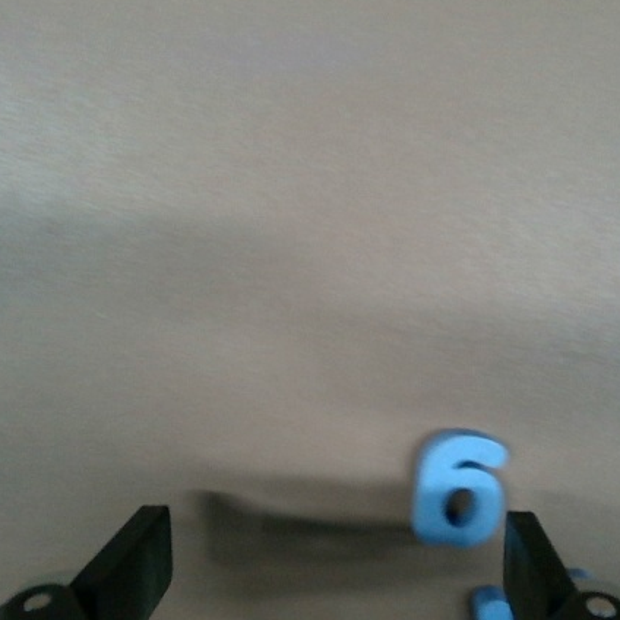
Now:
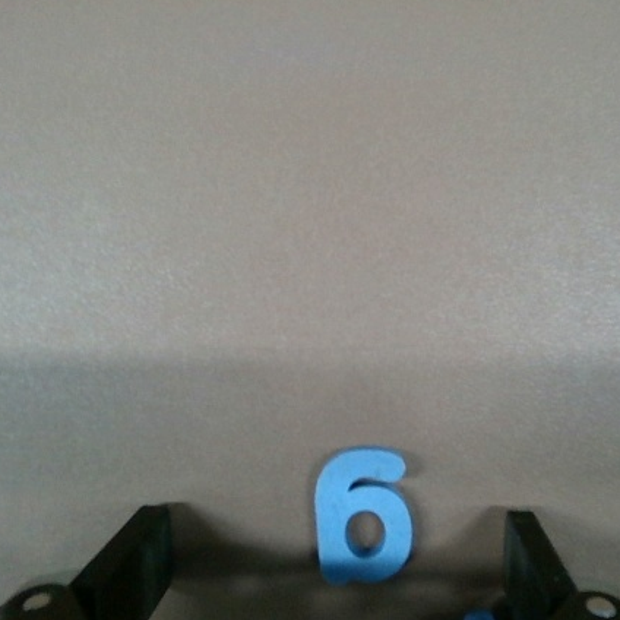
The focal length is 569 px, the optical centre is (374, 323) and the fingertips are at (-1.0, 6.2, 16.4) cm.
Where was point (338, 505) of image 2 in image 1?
[440, 481]
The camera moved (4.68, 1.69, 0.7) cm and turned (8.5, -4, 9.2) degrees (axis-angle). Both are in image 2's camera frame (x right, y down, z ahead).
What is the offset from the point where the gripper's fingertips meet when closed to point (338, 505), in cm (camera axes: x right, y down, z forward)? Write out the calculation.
Same point in image 1: (440, 481)
Lens distortion: small
With the camera's turn undone = (440, 481) rotated by (-8.5, 4, -9.2) degrees = (518, 562)
Shift in x = 518 − 338 = 180 px
Pixels from centre = 518 − 374 = 144 px
Depth = (focal length × move right − pixels from centre × move ahead) / shift = (569 × 4.68 − 144 × 0.7) / 180 = (2662.92 − 100.8) / 180 = 2562.12 / 180 = 14.2 cm
Right of the camera = (x − centre x) × depth / focal length = (338 − 374) × 14.2 / 569 = -0.9 cm
Down from the camera = (y − centre y) × depth / focal length = (505 − 323) × 14.2 / 569 = 4.5 cm
Offset = (right, down, depth) − fingertips = (-0.9, 4.5, 14.2) − (-1.0, 6.2, 16.4) = (0.1, -1.7, -2.2) cm
Would closing now pinch that exact spot? no
